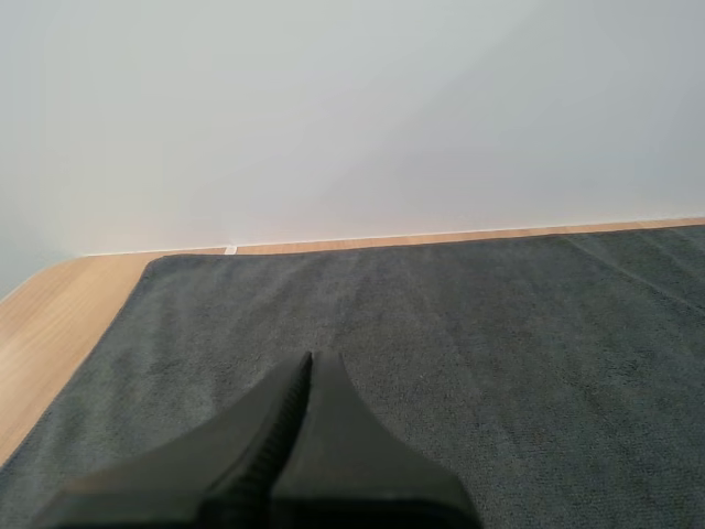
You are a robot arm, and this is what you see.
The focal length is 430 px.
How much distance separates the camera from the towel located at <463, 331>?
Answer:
13 in
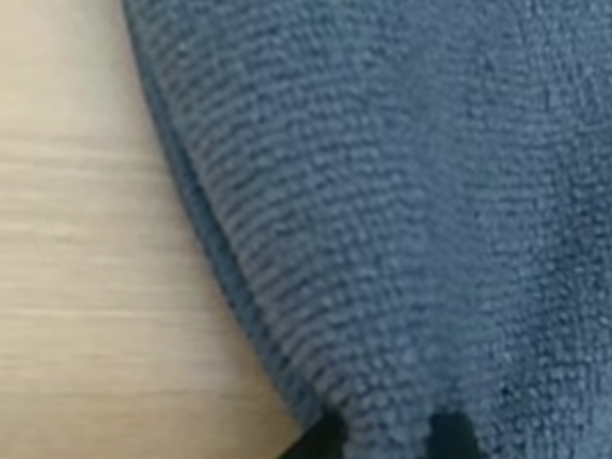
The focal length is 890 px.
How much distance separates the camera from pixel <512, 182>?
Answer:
5 in
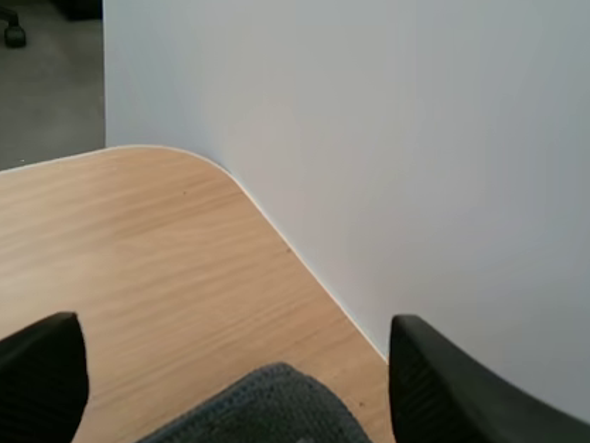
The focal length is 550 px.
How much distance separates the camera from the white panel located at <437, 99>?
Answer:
6 in
